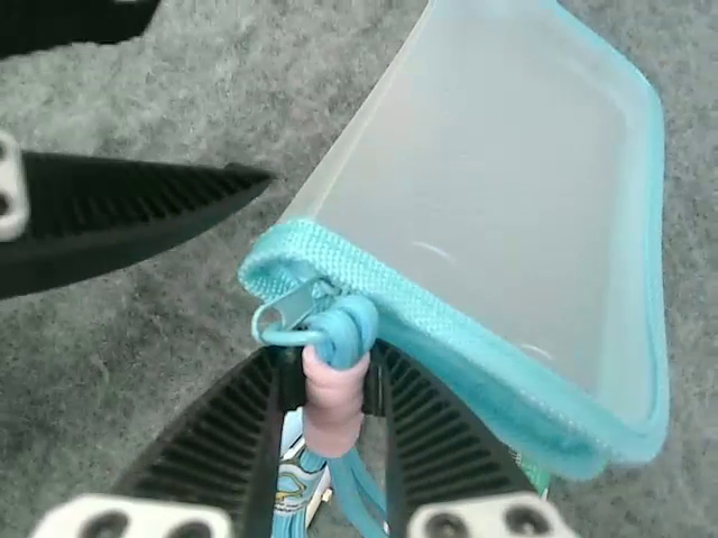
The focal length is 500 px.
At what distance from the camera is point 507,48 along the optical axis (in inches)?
9.89

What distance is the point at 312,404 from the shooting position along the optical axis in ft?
0.408

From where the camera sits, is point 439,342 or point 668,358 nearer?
point 439,342

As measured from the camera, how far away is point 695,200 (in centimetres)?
26.6

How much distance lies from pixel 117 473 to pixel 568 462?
177mm

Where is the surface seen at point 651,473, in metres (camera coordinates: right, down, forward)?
(0.134, 0.097, 0.241)

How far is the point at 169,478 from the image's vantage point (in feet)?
0.265

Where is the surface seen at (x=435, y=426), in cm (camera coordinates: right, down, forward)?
(1.3, 3.0, 9.8)

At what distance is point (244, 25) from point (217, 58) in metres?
0.022

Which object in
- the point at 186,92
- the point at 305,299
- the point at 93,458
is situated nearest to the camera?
the point at 305,299

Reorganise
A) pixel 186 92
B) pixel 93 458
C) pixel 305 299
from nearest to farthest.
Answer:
1. pixel 305 299
2. pixel 93 458
3. pixel 186 92

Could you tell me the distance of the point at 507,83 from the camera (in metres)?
0.244

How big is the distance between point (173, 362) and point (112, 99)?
0.123m

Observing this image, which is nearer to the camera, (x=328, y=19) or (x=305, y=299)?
(x=305, y=299)

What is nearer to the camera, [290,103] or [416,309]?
[416,309]

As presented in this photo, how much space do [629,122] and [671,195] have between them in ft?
0.144

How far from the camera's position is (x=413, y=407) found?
10.4cm

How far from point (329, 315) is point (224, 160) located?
0.139m

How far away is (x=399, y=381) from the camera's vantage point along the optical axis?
0.376 feet

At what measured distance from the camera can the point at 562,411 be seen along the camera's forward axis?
6.11 inches

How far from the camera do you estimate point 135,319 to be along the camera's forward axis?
22.0cm

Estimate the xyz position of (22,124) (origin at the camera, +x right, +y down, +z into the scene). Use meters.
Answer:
(-0.155, -0.065, 0.225)

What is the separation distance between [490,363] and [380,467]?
101 mm
